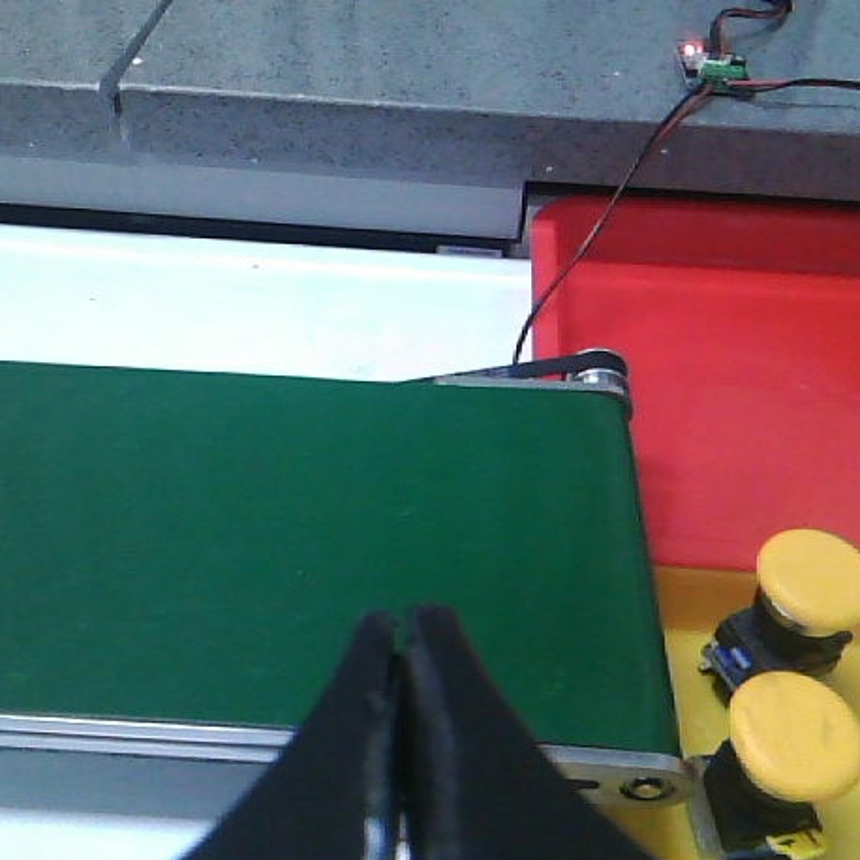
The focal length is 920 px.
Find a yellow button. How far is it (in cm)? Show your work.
Position in the image: (795, 733)
Edge pixels: (797, 675), (797, 800)
Apparent span = 800 - 675 = 125 px
Actual span ≈ 3.6 cm
Depth = focal length × actual span / apparent span = 920 × 3.6 / 125 = 26.5 cm
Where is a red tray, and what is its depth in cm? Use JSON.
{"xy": [812, 348], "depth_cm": 48.9}
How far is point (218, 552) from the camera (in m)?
0.313
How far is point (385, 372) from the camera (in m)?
0.478
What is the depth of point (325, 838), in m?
0.067
